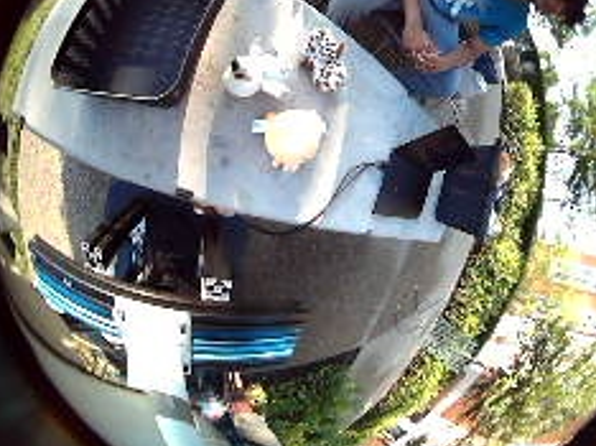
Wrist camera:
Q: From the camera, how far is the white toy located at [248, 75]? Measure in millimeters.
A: 288 mm.
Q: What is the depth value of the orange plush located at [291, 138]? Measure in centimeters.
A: 35.3 cm.
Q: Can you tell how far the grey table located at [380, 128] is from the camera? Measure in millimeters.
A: 546 mm.
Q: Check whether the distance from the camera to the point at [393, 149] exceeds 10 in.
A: Yep.
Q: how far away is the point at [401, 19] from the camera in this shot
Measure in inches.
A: 17.9 in.
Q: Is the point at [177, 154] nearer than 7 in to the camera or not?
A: Nope.
